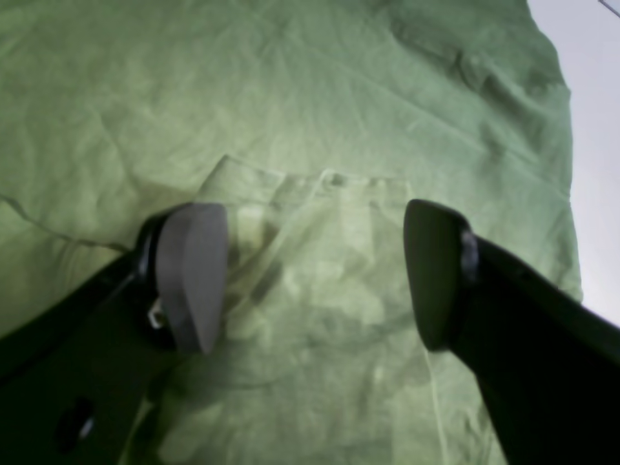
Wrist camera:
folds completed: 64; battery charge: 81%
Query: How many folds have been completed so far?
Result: So far, 64 folds have been completed.
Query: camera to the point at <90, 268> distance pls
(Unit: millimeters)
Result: Roughly 142 millimetres.
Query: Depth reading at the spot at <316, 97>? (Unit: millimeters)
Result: Roughly 188 millimetres.
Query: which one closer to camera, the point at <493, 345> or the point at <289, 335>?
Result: The point at <493, 345>.
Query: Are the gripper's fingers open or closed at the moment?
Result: The gripper is open, with a clear gap between its two dark fingers.
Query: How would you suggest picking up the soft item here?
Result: Pinch a raised fold and lift gently.
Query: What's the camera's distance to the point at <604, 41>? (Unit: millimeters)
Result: Roughly 255 millimetres.
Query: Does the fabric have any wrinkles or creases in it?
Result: Yes, there are creases and folds running across the fabric.
